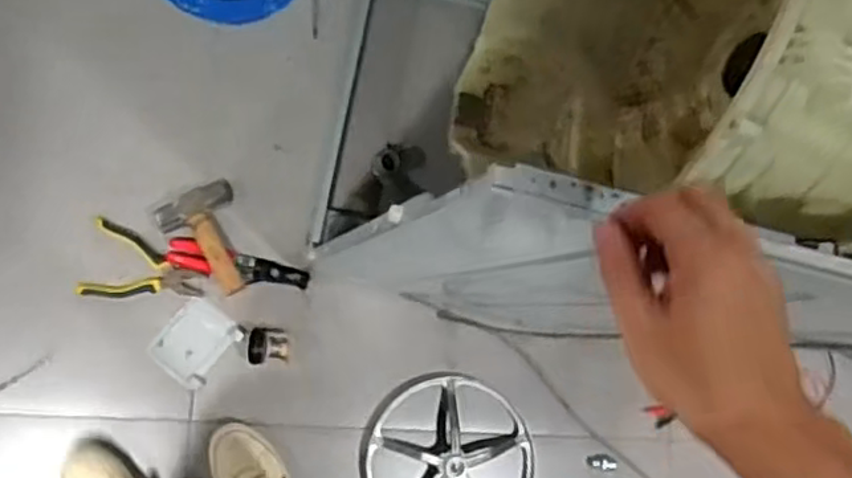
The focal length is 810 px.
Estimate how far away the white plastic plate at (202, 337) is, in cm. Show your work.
Edge pixels: (222, 310), (168, 375)
Physical size ≈ 12.8 cm
Apparent size = sqrt((222 - 168)^2 + (375 - 310)^2) = 85 px
Depth = focal length * physical size / apparent size = 810 * 12.8 / 85 = 122.0 cm
